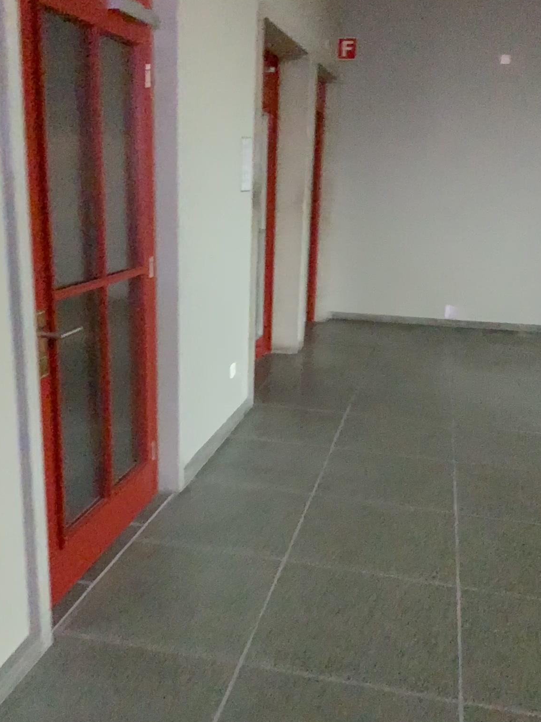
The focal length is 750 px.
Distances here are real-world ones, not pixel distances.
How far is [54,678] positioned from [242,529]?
3.81ft

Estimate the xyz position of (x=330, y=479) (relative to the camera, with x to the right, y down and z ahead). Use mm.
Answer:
(312, 613, 3857)

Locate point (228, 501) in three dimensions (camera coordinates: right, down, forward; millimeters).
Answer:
(-202, 668, 3569)

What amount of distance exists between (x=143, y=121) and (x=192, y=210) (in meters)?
0.65

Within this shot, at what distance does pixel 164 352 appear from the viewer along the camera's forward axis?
3.45m

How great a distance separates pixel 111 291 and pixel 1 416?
1.08 meters

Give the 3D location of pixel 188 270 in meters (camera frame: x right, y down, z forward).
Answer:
(-0.40, -0.44, 3.68)

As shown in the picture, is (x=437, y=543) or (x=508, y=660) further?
(x=437, y=543)

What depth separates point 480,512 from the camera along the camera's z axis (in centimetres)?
354

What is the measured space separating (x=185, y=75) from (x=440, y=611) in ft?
8.39

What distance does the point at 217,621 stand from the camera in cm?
260

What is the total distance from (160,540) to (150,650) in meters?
0.77

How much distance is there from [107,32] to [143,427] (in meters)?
1.64

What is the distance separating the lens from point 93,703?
2.18 m

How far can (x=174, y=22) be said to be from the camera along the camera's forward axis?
320cm

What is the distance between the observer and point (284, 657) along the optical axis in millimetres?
2422

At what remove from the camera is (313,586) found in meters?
2.85

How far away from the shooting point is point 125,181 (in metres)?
3.13

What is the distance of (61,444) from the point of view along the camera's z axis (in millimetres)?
2773
